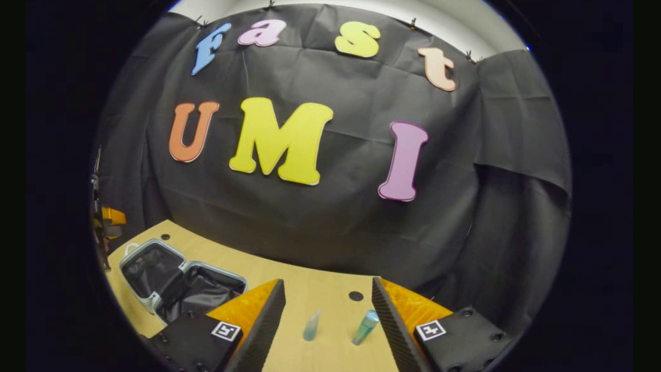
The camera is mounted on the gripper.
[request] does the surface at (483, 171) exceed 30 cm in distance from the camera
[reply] yes
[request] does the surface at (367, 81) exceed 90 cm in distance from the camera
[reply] no
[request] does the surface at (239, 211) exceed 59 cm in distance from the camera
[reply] yes
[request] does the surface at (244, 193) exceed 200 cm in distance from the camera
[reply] no
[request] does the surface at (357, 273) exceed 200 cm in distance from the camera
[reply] no
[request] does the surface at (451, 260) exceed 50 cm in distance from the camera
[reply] yes
